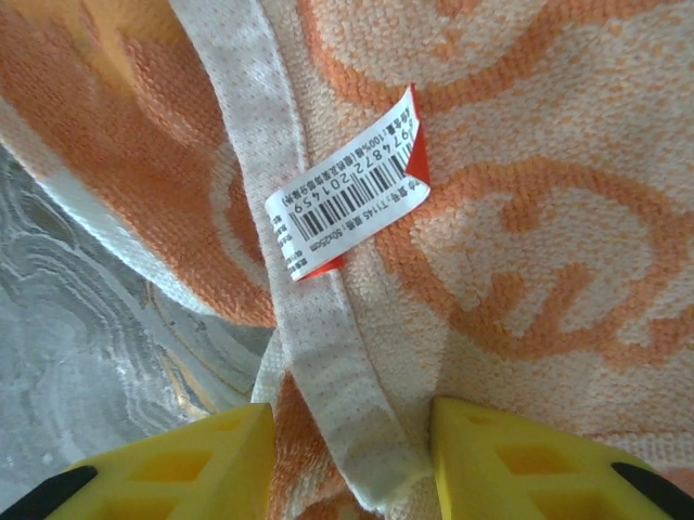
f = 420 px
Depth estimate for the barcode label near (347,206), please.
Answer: 7.5 centimeters
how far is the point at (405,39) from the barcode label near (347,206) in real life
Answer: 3.0 centimeters
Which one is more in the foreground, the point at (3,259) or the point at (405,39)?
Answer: the point at (405,39)
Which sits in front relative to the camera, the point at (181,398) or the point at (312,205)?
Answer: the point at (312,205)
